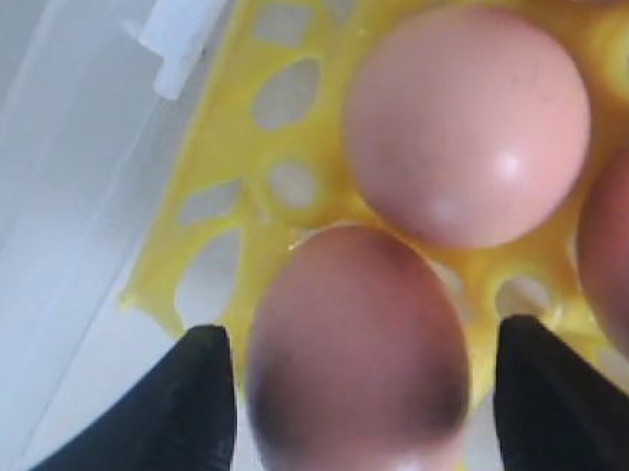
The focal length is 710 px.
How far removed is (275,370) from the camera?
0.115 meters

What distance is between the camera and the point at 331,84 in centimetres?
13.8

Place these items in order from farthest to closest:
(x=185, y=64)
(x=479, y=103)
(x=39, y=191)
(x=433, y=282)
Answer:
(x=39, y=191) → (x=185, y=64) → (x=433, y=282) → (x=479, y=103)

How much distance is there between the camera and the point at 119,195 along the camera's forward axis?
0.644 feet

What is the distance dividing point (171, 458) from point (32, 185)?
0.133m

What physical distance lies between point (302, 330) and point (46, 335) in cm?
12.5

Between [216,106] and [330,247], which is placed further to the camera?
[216,106]

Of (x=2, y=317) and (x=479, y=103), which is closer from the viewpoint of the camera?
(x=479, y=103)

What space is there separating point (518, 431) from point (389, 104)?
5.2cm

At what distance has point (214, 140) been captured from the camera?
153mm

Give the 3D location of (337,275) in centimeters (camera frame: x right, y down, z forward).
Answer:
(0.4, 0.6, 11.7)

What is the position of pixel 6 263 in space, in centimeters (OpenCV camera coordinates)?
(-8.7, 0.8, 21.0)

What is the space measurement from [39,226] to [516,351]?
0.146 meters

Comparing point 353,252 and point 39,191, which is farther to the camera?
point 39,191

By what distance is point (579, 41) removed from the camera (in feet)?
0.397

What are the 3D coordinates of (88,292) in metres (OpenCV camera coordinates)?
(-0.063, 0.016, 0.207)

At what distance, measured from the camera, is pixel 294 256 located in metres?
0.128

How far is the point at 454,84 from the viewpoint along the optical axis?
0.331ft

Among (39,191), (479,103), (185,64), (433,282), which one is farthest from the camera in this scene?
(39,191)

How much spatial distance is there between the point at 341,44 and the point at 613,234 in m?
0.060

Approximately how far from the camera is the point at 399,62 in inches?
4.18

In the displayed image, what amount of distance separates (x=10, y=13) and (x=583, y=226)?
0.153m

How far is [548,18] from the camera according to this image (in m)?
0.123
